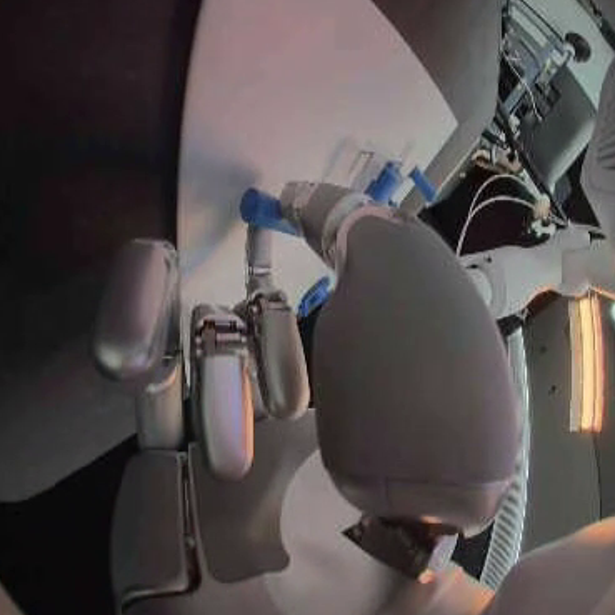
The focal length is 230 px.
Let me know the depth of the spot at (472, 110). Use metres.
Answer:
0.273 m.
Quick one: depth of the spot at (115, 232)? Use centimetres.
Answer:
7.8 cm.
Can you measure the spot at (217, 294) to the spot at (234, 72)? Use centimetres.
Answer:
13.5 cm.
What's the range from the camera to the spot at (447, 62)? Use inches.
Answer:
5.1 in.
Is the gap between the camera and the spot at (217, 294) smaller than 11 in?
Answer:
Yes.
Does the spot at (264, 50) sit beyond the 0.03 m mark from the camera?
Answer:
Yes.
